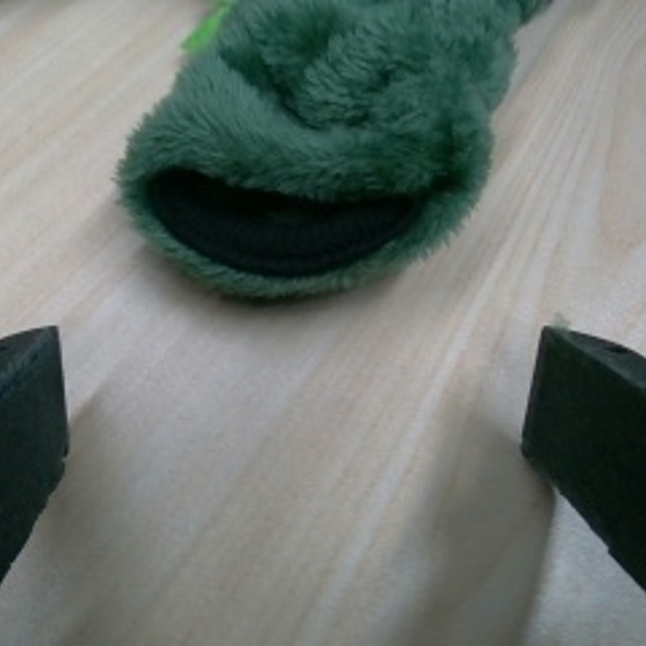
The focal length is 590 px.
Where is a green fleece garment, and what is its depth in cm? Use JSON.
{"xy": [302, 170], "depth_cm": 9.9}
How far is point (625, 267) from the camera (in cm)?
12.1
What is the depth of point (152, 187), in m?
0.106
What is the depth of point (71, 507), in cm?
9.9
